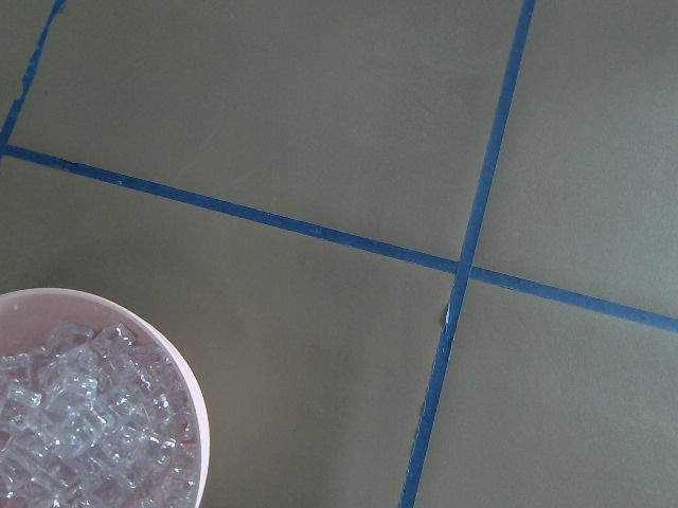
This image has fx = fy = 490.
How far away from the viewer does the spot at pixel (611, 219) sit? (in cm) Approximately 38.7 cm.
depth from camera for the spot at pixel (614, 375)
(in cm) Roughly 36.8 cm from the viewpoint.
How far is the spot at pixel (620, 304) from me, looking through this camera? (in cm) I'd say 37.6 cm.
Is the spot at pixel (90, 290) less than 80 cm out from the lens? Yes.
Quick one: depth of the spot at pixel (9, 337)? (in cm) Depth: 33.5 cm.
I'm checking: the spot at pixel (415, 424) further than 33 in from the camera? No.
